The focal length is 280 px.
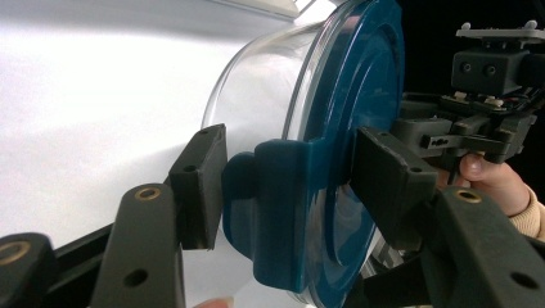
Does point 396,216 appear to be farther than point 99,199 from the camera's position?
No

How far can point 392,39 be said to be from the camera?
5.65 inches

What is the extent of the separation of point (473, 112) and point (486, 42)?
0.068 metres

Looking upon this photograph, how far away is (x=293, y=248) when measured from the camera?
3.67 inches

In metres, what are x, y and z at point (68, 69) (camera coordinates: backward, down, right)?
(-0.152, -0.046, -0.111)

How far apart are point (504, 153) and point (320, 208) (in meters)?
0.140

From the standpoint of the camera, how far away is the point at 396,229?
3.12 inches

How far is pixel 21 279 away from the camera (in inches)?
1.91

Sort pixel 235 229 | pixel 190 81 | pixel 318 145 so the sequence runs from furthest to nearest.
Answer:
pixel 190 81
pixel 235 229
pixel 318 145

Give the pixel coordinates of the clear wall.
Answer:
(270, 90)

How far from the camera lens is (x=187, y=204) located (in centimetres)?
8.0

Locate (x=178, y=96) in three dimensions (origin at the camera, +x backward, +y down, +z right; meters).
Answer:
(-0.198, -0.040, -0.066)

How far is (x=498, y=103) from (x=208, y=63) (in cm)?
22.7

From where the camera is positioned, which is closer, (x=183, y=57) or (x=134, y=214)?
(x=134, y=214)

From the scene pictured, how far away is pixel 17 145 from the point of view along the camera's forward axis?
0.122 metres

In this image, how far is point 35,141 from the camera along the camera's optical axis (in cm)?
12.7

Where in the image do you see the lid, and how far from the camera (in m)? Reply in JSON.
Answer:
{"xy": [360, 82], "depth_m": 0.112}

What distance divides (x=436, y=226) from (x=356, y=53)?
6.6cm

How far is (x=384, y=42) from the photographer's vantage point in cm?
13.8
